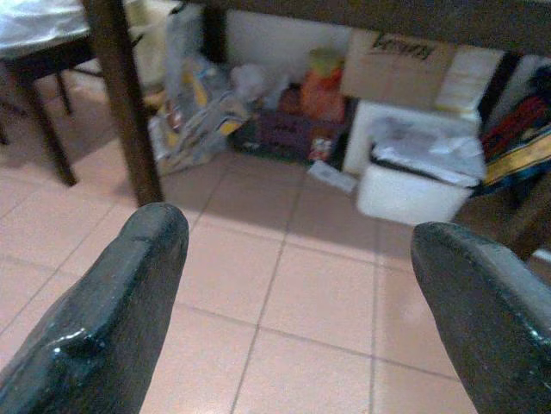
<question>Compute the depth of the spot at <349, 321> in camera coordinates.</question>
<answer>875 mm.</answer>
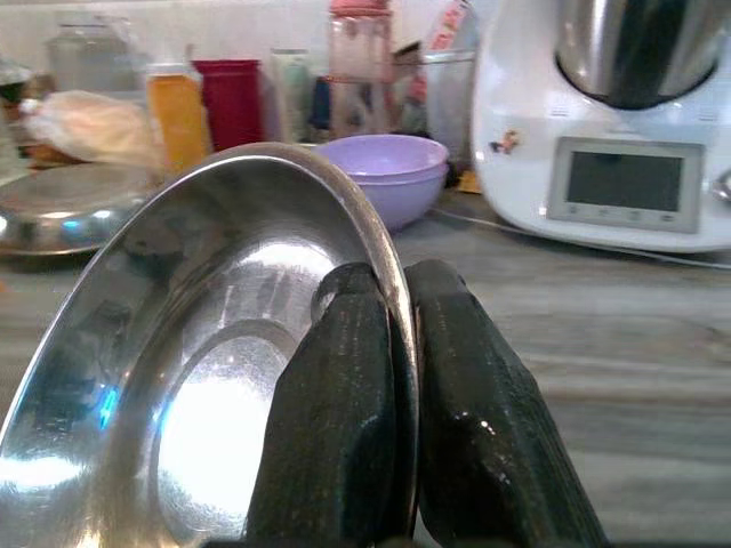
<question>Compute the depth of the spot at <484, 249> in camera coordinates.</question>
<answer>421 mm.</answer>
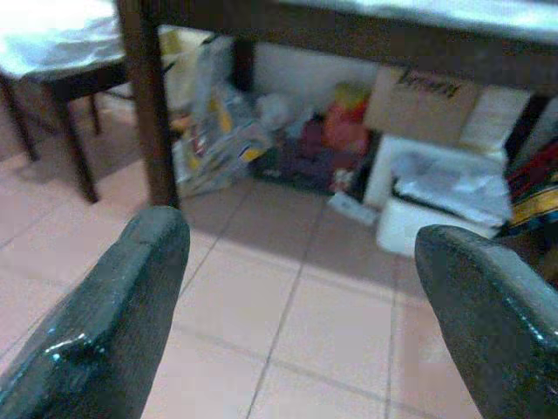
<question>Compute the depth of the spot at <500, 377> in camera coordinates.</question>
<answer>68 mm.</answer>
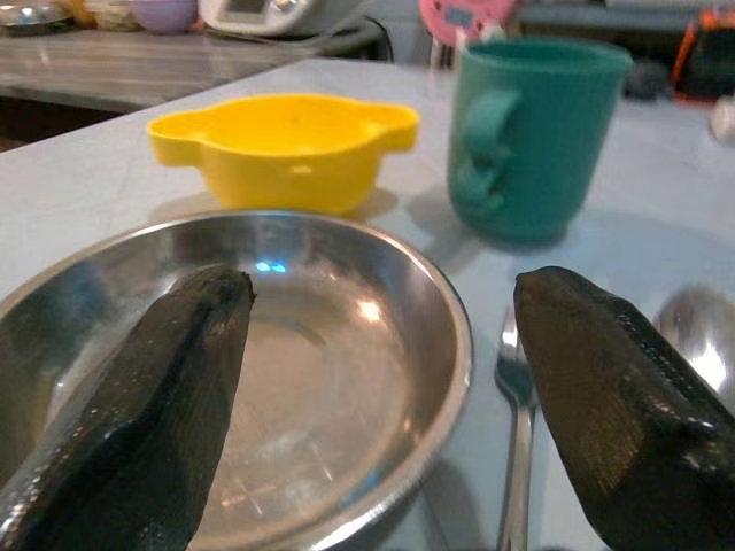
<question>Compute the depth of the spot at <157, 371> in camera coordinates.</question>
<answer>60 mm.</answer>
